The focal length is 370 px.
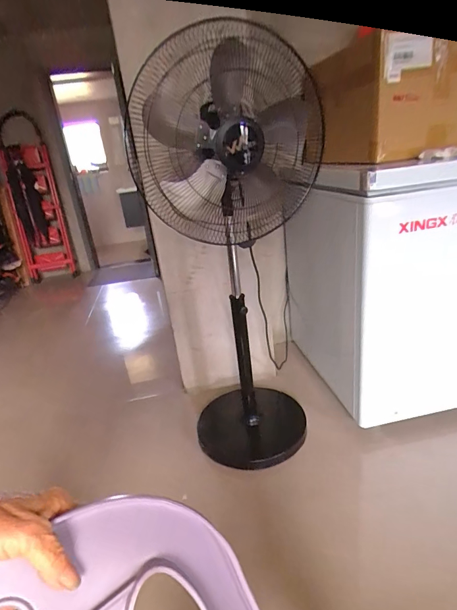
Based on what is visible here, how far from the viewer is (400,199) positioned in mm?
1099

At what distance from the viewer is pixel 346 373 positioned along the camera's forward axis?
79.14 inches

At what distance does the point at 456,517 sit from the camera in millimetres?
1095

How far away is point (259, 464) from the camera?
4.069ft

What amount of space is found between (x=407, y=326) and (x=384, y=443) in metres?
0.431

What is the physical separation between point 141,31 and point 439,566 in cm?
156.5

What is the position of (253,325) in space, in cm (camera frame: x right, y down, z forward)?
(10.9, 8.7, 160.3)

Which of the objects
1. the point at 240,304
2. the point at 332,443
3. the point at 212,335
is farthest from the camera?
the point at 212,335

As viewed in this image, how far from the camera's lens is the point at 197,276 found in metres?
1.526

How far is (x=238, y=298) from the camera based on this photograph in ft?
4.097

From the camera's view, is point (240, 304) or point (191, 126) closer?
point (191, 126)

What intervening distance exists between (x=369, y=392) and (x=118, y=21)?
137.7cm

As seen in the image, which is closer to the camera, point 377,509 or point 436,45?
point 436,45

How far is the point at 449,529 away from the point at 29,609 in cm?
121.1

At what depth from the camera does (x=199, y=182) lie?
2.874 feet

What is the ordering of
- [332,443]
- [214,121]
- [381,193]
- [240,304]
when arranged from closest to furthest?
[214,121]
[381,193]
[240,304]
[332,443]

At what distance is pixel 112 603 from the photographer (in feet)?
0.911

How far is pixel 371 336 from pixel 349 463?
1.517 ft

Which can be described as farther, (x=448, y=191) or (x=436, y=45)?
(x=448, y=191)

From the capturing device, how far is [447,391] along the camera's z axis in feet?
4.452

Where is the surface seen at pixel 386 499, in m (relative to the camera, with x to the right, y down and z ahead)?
(0.508, 0.625, 1.198)

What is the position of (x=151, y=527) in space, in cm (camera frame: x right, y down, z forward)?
(-6.6, 19.3, 32.2)

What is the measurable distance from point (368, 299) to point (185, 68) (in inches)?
38.23
